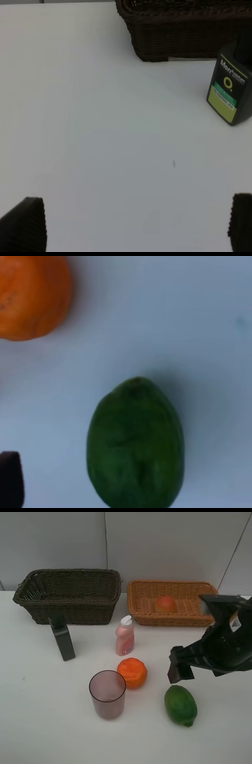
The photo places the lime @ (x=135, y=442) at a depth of 17.8 centimetres.
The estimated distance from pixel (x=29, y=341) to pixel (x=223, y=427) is 15.8 centimetres.
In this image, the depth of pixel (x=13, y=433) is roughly 25.8 centimetres.
